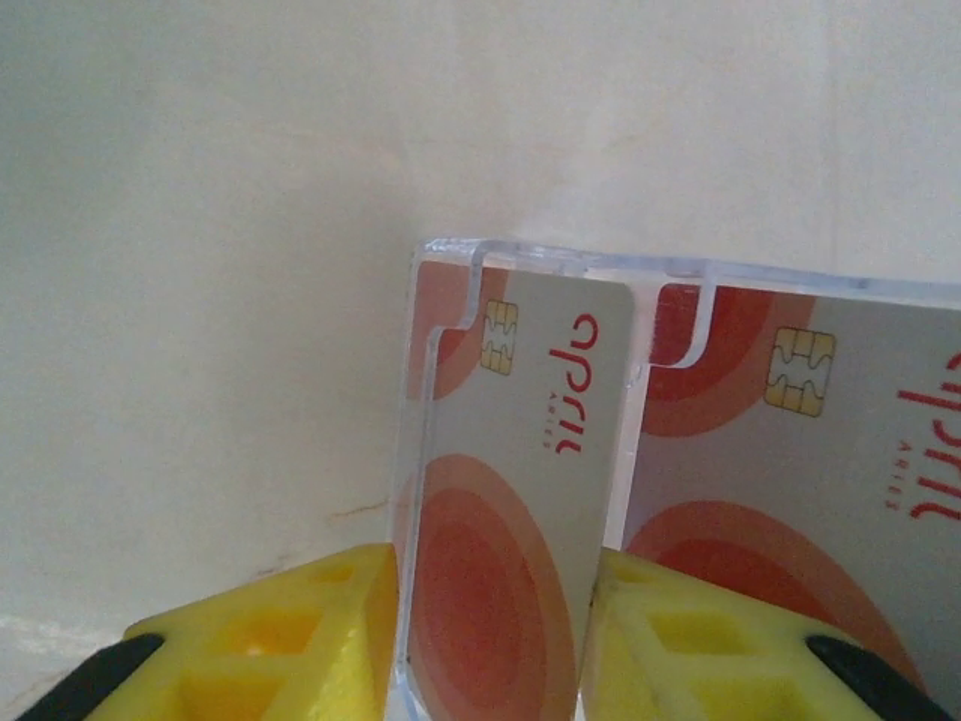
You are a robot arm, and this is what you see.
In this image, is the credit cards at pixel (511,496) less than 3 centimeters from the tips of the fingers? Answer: Yes
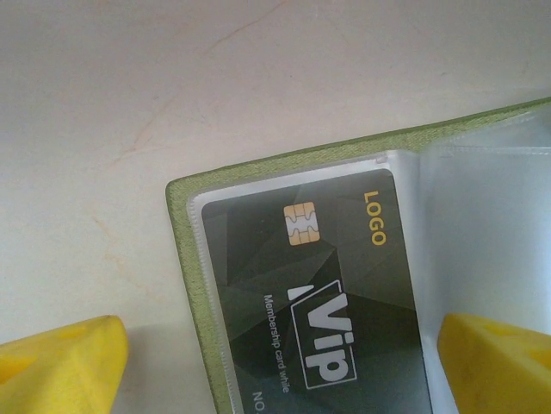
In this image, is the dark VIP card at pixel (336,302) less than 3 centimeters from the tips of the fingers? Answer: Yes
